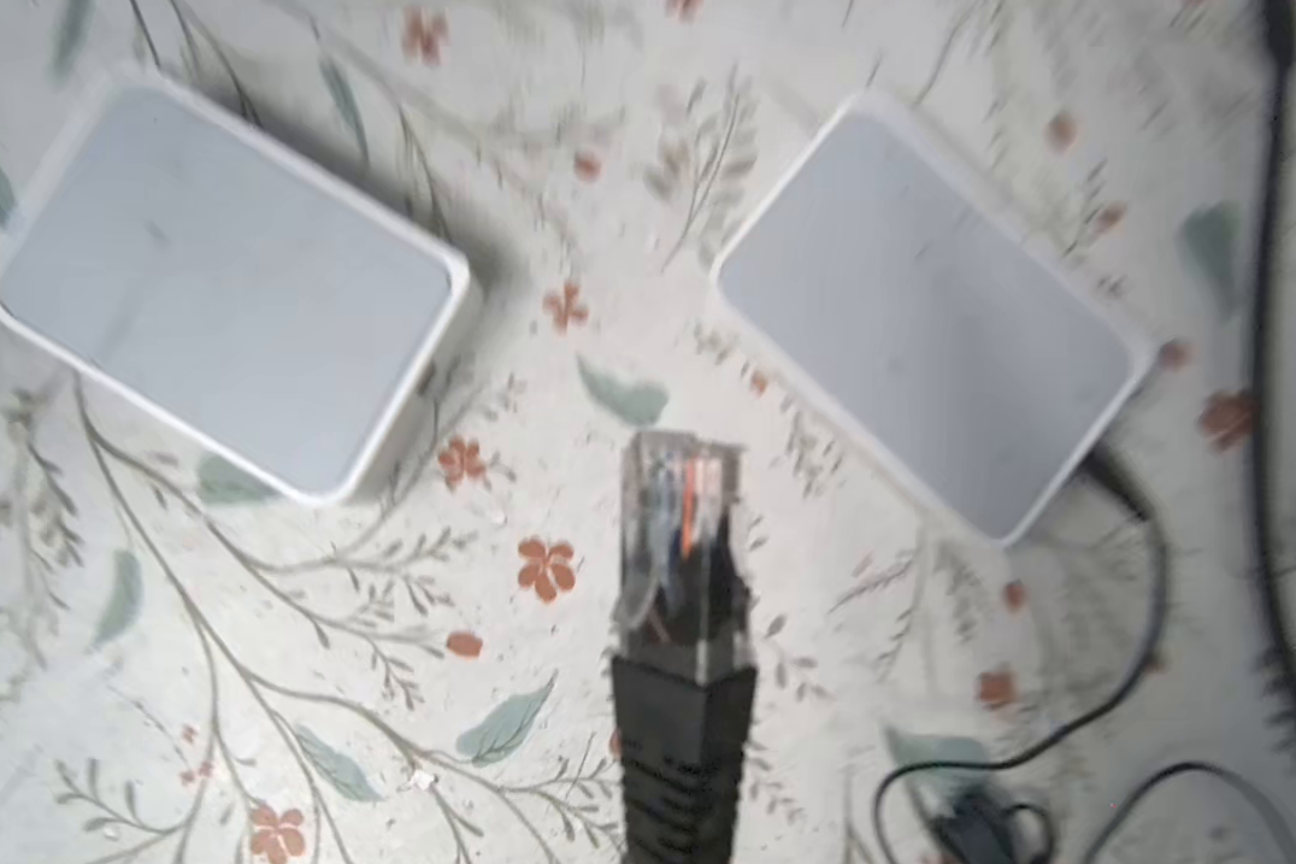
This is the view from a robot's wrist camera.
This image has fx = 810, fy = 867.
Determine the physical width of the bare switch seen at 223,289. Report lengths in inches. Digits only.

2.8

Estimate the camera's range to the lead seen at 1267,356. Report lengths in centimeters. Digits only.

22.6

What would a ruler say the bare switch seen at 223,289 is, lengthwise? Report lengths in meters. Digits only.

0.107

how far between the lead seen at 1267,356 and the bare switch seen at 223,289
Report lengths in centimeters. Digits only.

27.9

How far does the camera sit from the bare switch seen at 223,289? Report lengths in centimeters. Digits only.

20.3

